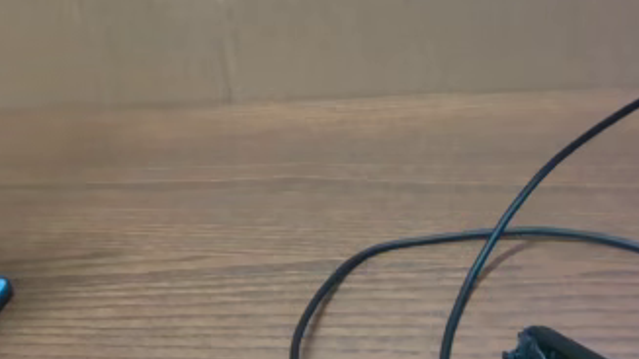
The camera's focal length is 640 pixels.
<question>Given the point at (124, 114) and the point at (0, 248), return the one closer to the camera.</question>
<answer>the point at (0, 248)</answer>
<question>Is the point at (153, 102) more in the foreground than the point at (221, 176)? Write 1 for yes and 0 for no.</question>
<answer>0</answer>
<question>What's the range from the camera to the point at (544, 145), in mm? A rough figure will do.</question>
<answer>521 mm</answer>
